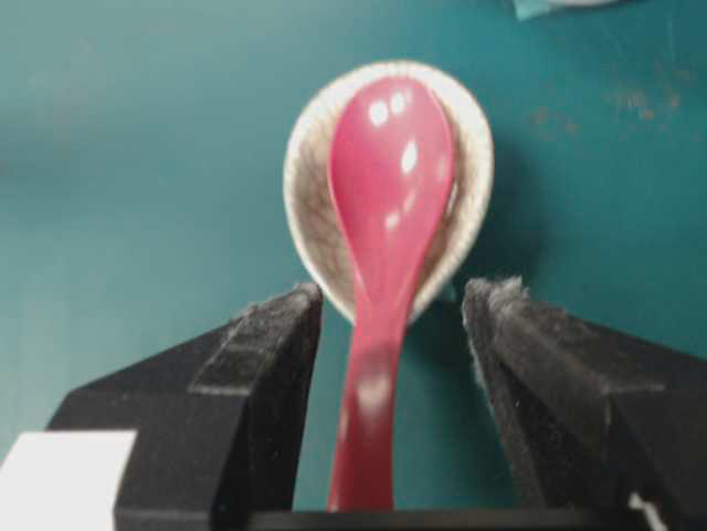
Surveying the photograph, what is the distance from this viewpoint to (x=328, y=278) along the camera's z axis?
203 mm

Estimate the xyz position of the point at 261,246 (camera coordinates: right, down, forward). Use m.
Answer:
(-0.029, -0.010, 0.236)

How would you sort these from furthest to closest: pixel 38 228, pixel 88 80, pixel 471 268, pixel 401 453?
pixel 88 80 > pixel 38 228 > pixel 471 268 > pixel 401 453

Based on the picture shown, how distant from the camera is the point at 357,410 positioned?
16.6 centimetres

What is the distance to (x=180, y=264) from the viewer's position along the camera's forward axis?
0.778 ft

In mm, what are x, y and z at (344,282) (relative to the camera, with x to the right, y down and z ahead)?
(-1, 2, 206)

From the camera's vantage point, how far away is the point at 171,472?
77 mm

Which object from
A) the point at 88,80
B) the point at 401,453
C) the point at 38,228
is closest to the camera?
the point at 401,453

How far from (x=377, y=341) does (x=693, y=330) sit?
0.093m

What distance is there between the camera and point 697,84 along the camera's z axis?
0.242 meters

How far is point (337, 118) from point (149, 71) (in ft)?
0.325

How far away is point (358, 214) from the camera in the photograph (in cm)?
21.0

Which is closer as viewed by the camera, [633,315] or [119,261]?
[633,315]

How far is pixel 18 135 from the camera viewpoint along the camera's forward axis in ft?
0.905

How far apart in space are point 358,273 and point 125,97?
0.450ft

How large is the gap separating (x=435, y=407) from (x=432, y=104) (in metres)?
0.088

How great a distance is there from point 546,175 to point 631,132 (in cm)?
3.3

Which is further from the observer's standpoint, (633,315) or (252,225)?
(252,225)

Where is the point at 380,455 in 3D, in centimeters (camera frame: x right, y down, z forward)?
(0.7, 4.0, 15.9)

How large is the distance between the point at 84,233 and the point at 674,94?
207mm

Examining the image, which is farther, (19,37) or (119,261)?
(19,37)

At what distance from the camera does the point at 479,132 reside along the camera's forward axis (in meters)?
0.210

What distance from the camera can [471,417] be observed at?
19.9 cm
